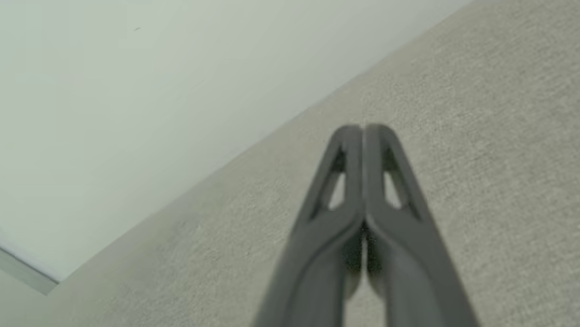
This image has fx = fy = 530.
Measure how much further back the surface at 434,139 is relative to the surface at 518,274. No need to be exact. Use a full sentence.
With the surface at 518,274 set to zero depth, the surface at 434,139 sits at 10 cm.
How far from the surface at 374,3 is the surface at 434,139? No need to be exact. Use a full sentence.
The distance separating the surface at 434,139 and the surface at 374,3 is roughly 35 cm.
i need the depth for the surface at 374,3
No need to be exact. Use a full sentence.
The surface at 374,3 appears at a camera distance of 62 cm.
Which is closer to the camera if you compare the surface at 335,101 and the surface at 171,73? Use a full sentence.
The nearer to the camera, of the surface at 335,101 and the surface at 171,73, is the surface at 335,101.
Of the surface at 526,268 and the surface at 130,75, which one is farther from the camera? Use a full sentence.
Given the surface at 130,75 and the surface at 526,268, the farther one from the lens is the surface at 130,75.
